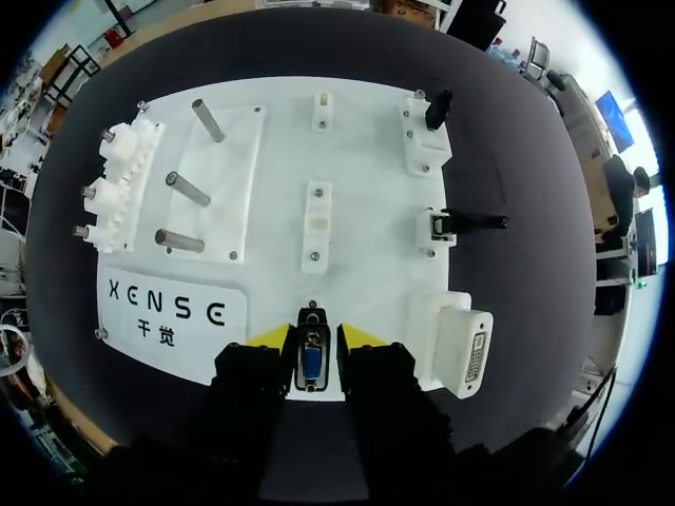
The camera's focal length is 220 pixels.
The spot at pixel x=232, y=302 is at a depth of 13 centimetres.
